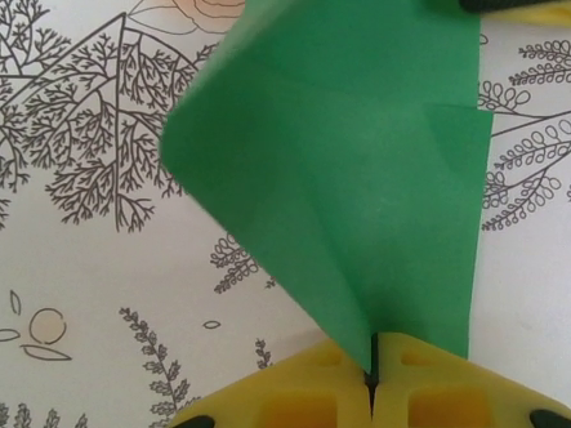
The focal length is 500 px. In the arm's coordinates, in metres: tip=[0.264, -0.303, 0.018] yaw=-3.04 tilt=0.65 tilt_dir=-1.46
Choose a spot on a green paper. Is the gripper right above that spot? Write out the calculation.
Green paper: pixel (346, 160)
Spot straight below the gripper: (372, 354)
Gap right in the picture: about -0.004 m
Gap up in the picture: about 0.035 m
Picture right, in the arm's axes = (cos(yaw), sin(yaw)) = (cos(-3.04), sin(-3.04)) = (-0.995, -0.101)
Picture up, in the arm's axes = (-sin(yaw), cos(yaw)) = (0.101, -0.995)
Move = gap right * picture right + gap up * picture up = -0.004 * (-0.995, -0.101) + 0.035 * (0.101, -0.995) = (0.008, -0.034) m
Target = tip + move = (0.264, -0.303) + (0.008, -0.034) = (0.272, -0.337) m
Length of the move = sqrt(0.008^2 + (-0.034)^2) = 0.035 m
Lined up (within 0.02 m)? 0.035 >= 0.02, so no
